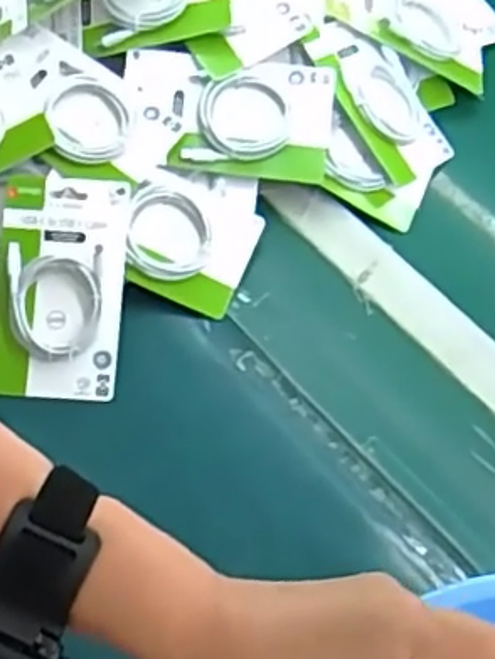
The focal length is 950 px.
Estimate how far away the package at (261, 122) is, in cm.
83.1
